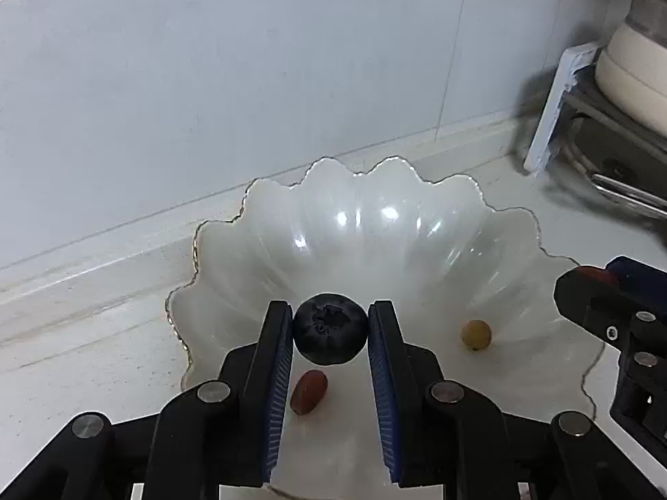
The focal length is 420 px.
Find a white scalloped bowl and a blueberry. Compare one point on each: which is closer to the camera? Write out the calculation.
White scalloped bowl: at (381, 233), depth ≈ 35.7 cm
Blueberry: at (328, 322), depth ≈ 10.3 cm
Comparison: 10.3 < 35.7
Closer to the camera: blueberry
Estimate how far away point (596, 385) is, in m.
0.27
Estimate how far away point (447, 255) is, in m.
0.34
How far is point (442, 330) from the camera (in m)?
0.30
